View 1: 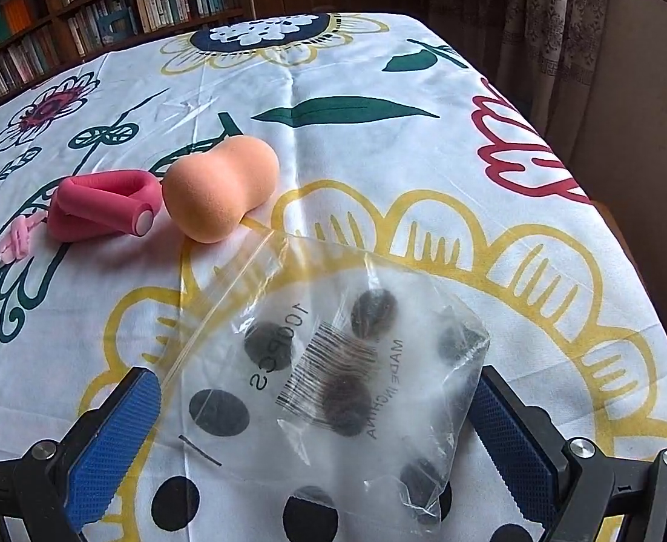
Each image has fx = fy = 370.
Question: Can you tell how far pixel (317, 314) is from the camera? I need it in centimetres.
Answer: 13.2

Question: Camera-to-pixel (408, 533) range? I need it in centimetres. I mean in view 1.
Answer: 8.7

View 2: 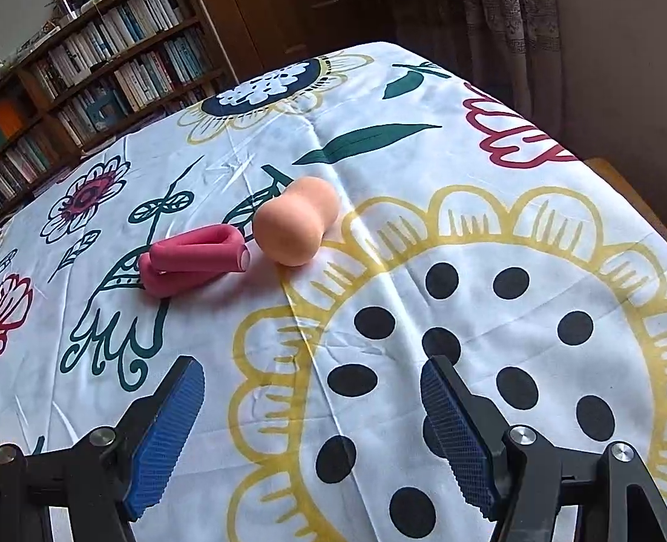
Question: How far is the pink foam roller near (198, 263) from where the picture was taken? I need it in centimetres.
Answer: 19.7

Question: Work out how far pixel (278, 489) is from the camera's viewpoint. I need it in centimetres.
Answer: 13.0

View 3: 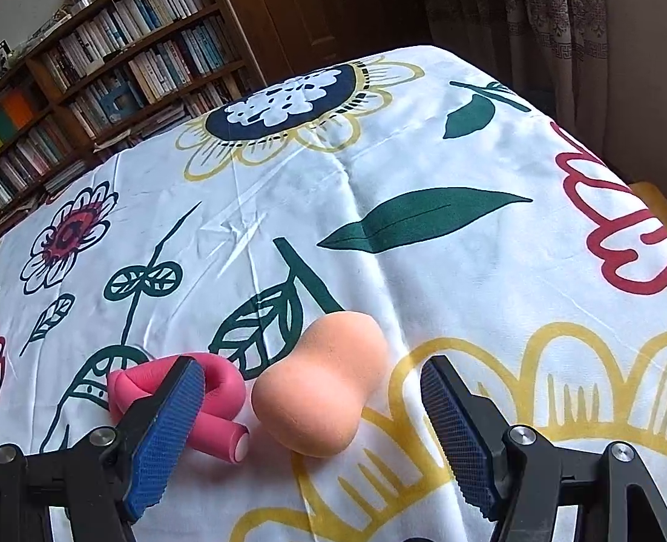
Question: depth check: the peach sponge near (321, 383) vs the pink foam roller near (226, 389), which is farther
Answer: pink foam roller

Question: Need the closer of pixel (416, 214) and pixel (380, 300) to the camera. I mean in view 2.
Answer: pixel (380, 300)

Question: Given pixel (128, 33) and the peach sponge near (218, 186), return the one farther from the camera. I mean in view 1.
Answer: pixel (128, 33)

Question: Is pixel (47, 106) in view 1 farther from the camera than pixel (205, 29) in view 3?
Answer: No.

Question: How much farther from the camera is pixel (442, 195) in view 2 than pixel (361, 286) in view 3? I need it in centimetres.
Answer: 3.9

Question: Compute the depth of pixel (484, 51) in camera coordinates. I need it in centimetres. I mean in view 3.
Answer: 112.7

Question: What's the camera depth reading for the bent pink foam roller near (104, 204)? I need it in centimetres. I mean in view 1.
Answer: 14.1

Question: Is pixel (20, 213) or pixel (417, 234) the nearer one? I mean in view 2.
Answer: pixel (417, 234)

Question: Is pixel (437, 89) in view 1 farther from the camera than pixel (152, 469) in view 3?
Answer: Yes.

